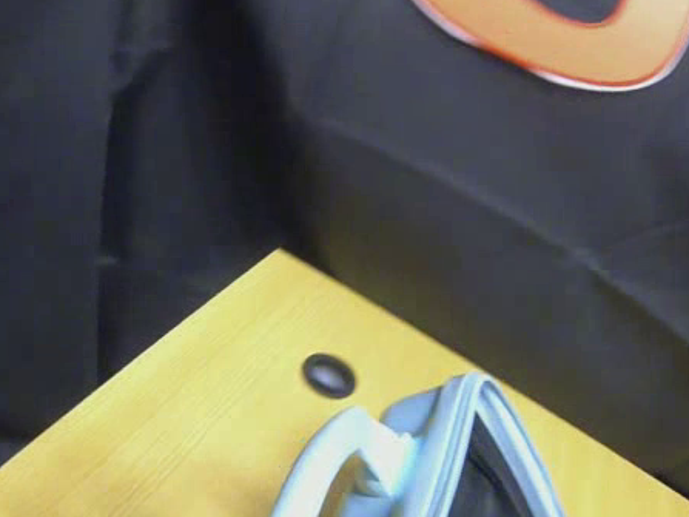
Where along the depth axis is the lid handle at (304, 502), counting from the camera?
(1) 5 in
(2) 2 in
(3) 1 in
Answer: (1)
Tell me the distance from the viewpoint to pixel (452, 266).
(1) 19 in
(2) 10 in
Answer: (1)
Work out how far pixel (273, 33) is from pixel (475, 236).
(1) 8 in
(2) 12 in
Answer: (2)
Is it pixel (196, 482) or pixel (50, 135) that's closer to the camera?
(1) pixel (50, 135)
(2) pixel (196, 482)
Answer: (2)
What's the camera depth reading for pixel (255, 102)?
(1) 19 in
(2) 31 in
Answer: (1)
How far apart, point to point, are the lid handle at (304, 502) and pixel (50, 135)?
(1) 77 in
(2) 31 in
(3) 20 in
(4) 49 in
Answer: (3)
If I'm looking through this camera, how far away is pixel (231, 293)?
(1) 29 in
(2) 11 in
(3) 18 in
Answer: (3)
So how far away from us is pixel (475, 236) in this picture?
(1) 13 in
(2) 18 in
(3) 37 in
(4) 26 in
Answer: (2)
